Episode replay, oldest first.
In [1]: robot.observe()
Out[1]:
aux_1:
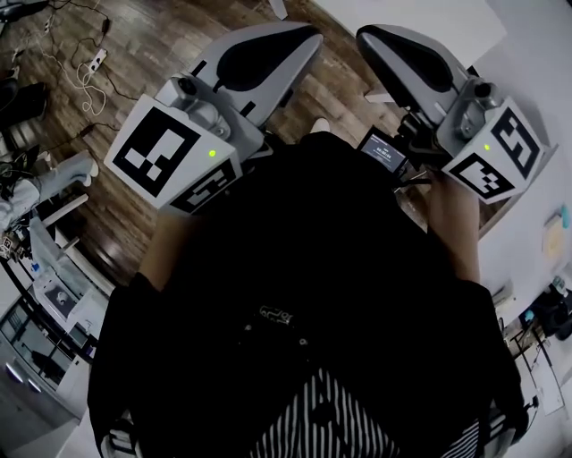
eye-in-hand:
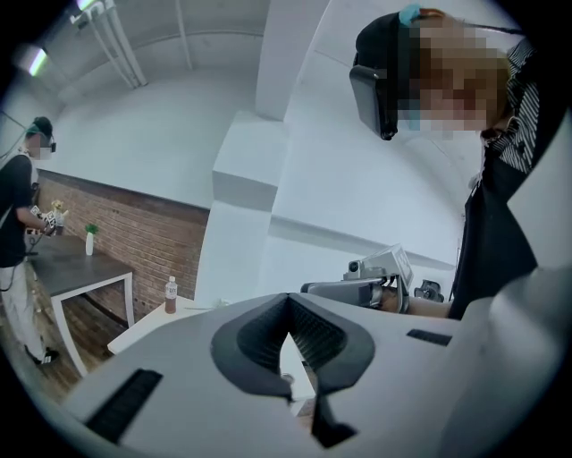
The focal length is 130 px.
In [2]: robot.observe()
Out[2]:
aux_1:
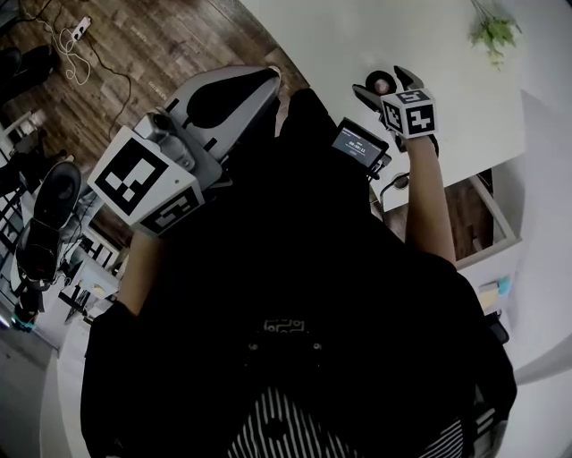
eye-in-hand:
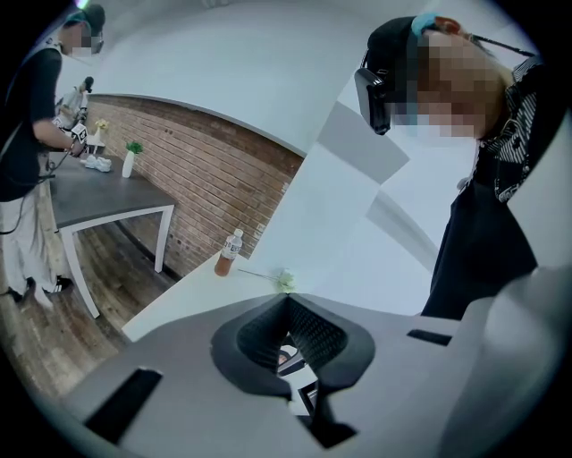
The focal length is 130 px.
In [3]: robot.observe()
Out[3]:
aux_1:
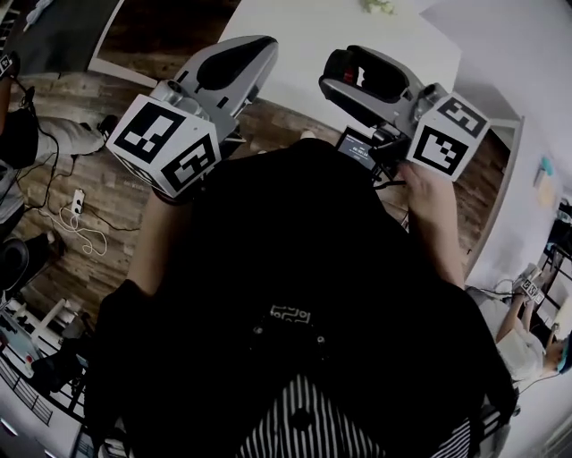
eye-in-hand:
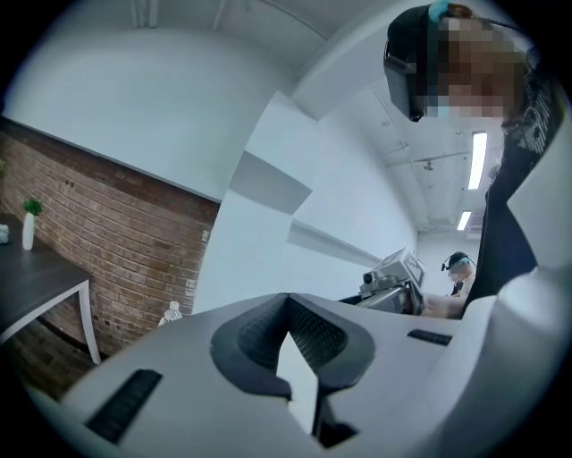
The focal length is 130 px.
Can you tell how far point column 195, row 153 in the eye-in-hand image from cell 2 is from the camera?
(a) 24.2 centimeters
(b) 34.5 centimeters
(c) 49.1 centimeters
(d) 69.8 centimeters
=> (d)
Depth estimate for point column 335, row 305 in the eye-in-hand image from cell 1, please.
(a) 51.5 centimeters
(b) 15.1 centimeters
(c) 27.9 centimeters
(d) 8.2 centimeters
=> (d)
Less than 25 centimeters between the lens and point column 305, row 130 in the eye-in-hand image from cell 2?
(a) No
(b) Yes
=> (a)
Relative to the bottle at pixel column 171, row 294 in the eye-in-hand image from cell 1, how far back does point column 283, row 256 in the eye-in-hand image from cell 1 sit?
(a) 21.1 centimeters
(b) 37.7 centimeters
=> (b)
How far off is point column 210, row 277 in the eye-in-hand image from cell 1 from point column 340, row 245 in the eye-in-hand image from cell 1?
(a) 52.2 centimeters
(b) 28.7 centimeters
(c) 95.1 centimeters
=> (c)
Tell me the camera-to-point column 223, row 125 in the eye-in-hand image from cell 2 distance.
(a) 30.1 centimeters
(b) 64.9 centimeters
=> (b)
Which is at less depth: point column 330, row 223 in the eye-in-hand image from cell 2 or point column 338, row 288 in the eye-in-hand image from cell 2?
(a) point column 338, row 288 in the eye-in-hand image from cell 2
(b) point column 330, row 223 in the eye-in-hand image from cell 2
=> (b)
